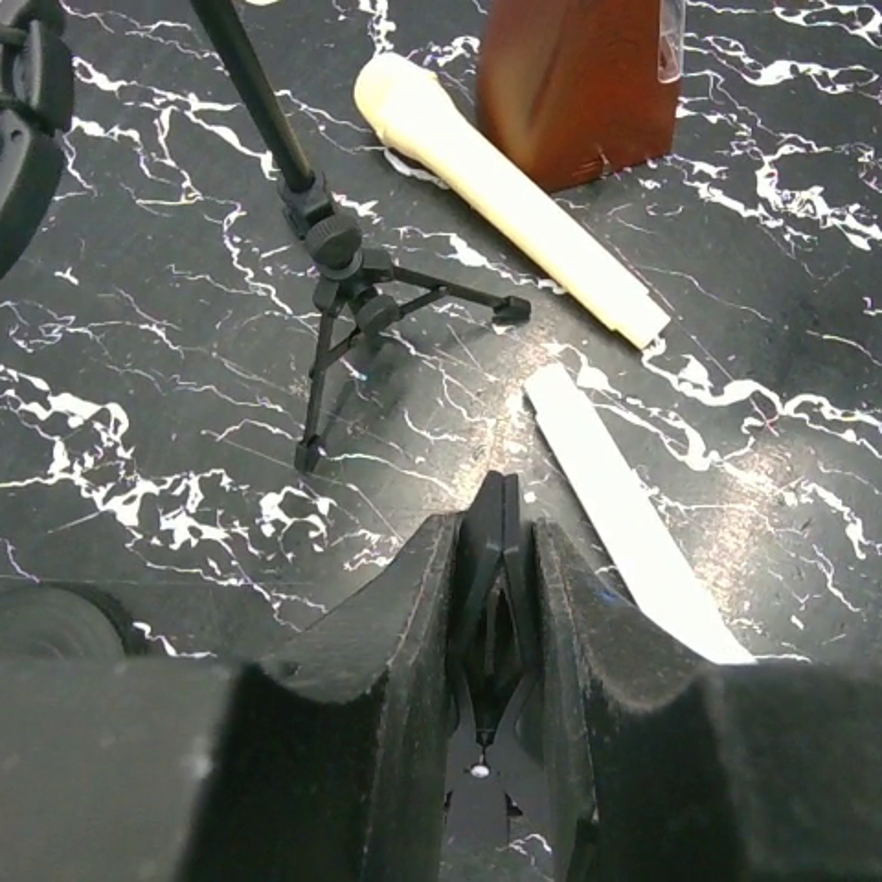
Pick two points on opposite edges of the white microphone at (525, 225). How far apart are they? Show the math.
Actual size: about 23.1 cm
Edge pixels: (366, 65), (646, 346)
Size in the image = sqrt((646 - 366)^2 + (346 - 65)^2) = 397 px
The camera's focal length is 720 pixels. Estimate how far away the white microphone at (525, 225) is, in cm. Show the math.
Depth = focal length * actual size / size in the image = 720 * 23.1 / 397 = 41.9 cm
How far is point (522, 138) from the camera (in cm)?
40.9
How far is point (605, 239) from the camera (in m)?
0.446
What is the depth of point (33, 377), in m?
0.425
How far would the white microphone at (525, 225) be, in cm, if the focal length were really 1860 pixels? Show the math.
Depth = focal length * actual size / size in the image = 1860 * 23.1 / 397 = 108.2 cm
